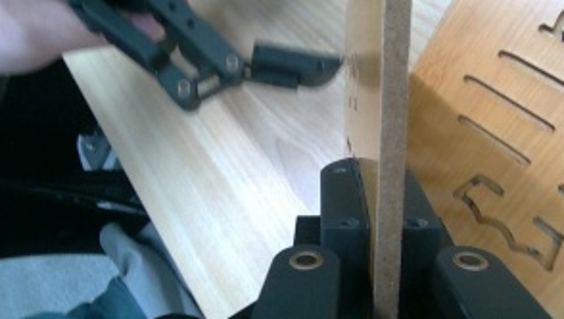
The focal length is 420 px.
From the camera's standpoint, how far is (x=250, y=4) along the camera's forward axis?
0.881ft

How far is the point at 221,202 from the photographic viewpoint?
0.280m

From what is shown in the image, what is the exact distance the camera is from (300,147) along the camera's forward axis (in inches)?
9.35

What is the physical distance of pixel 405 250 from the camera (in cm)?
7.5

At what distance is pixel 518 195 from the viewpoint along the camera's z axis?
0.497 ft

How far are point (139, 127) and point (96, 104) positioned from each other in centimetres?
7.3

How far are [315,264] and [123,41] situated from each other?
0.146m

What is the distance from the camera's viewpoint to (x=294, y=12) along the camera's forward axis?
9.57 inches

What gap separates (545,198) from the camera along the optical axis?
145mm

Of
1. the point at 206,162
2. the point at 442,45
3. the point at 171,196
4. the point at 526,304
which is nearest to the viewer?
the point at 526,304

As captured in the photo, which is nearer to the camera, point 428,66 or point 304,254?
point 304,254

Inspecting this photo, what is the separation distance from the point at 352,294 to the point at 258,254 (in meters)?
0.182

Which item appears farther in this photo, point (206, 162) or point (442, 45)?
point (206, 162)

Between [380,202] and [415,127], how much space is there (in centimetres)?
12.3

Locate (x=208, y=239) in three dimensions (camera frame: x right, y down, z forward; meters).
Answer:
(-0.049, 0.054, 0.287)

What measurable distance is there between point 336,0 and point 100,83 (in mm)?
253

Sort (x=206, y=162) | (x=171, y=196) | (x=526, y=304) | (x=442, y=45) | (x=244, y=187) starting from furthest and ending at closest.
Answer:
1. (x=171, y=196)
2. (x=206, y=162)
3. (x=244, y=187)
4. (x=442, y=45)
5. (x=526, y=304)

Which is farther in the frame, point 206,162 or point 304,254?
point 206,162

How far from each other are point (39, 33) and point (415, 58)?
0.183m

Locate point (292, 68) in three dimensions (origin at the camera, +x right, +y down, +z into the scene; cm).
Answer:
(0.5, -3.9, 18.0)

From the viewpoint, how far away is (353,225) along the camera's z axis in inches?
3.11

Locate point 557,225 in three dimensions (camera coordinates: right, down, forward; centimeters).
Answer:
(10.1, 2.4, 14.2)

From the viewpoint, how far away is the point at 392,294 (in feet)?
0.229
